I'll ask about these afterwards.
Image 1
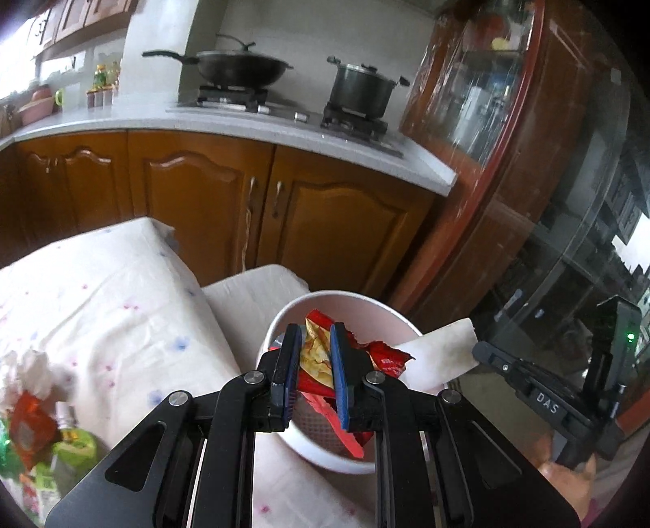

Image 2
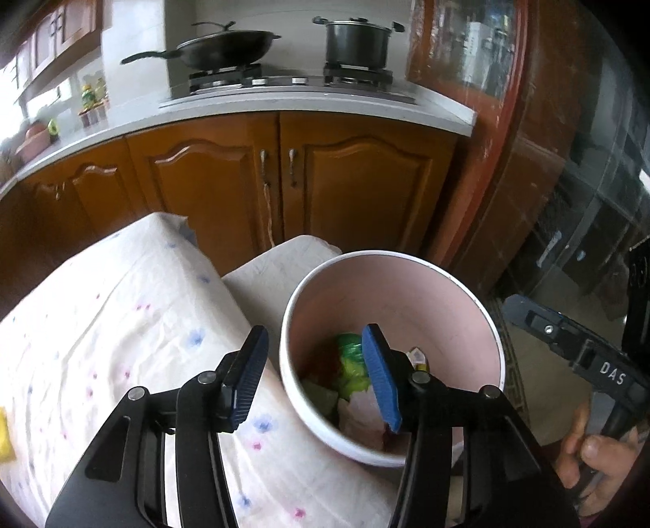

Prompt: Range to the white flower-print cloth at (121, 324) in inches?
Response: ~7.6 in

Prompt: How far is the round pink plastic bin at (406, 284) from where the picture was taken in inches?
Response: ~10.4 in

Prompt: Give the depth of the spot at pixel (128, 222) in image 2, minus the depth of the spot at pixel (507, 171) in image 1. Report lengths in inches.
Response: 11.2 in

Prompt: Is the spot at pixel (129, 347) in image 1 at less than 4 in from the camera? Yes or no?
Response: No

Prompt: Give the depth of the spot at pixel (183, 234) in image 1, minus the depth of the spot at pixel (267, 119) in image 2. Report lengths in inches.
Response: 8.6 in

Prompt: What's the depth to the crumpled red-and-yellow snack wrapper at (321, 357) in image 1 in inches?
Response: ~4.1 in

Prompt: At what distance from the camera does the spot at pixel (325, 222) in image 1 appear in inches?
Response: ~26.6 in

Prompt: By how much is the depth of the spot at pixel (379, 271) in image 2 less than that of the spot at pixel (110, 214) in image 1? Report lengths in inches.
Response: 15.2 in

